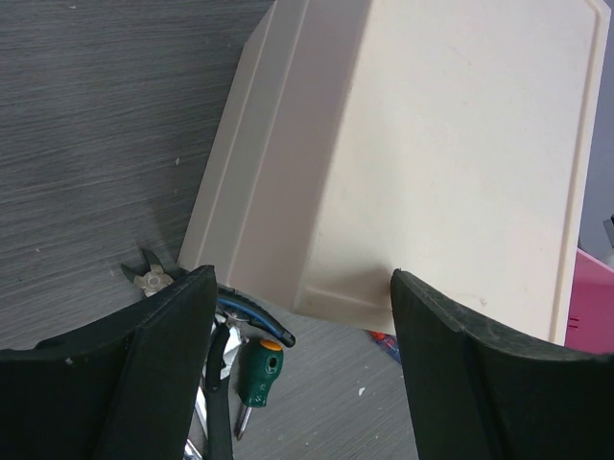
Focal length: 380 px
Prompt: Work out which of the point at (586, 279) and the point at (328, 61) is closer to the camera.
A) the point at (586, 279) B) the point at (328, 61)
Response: B

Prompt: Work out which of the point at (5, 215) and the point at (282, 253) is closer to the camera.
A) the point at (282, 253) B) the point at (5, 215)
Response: A

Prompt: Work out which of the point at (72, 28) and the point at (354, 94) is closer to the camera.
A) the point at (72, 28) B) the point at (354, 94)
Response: B

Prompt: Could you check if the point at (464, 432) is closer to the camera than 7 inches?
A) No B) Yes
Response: B

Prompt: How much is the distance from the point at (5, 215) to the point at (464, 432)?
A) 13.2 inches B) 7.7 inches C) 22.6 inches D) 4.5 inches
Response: A

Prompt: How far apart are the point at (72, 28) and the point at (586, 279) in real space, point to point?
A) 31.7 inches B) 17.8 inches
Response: B

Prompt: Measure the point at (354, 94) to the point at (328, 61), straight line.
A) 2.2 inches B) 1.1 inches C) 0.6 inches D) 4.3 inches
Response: B

